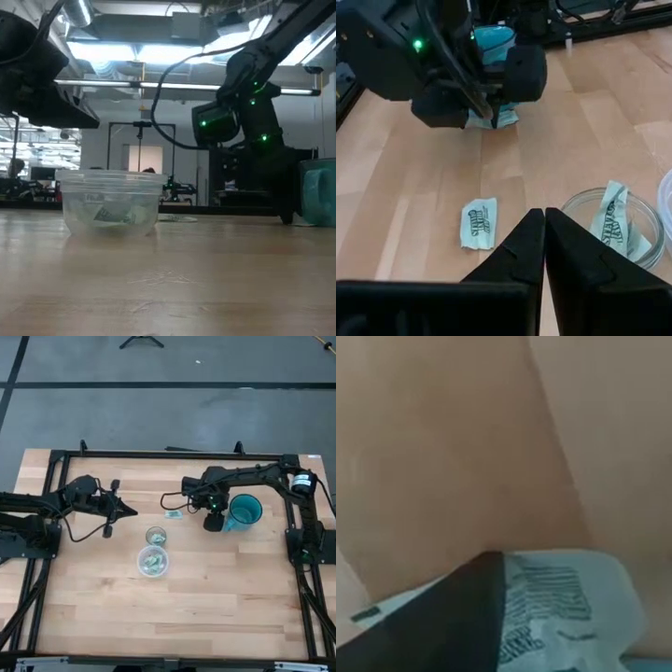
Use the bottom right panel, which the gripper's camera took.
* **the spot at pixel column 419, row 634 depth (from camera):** 72 millimeters.
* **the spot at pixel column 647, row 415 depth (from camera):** 73 millimeters.
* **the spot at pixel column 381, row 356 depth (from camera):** 70 millimeters.
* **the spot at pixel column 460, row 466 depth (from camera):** 80 millimeters.
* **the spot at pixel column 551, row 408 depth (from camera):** 73 millimeters.
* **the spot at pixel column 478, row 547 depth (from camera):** 91 millimeters.
